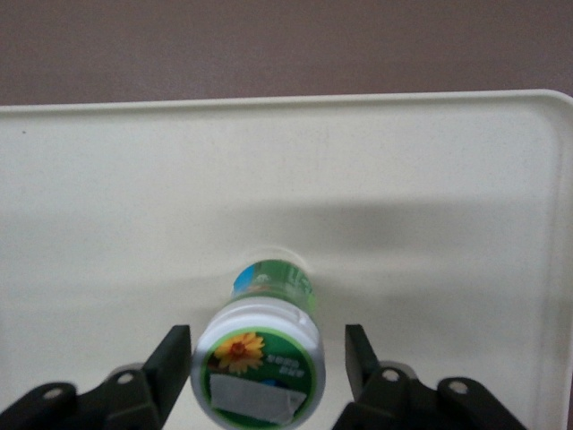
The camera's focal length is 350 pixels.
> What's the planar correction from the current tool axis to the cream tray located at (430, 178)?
9.3 cm right and 6.8 cm up should do it.
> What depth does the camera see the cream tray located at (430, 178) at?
20.6 cm from the camera.
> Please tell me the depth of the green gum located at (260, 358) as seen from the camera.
It's about 13.0 cm away.
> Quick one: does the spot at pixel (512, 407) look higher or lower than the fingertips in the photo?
In the photo, the spot at pixel (512, 407) appears lower than the fingertips.
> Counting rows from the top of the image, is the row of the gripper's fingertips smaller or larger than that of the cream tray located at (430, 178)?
The row number is larger for the gripper's fingertips.
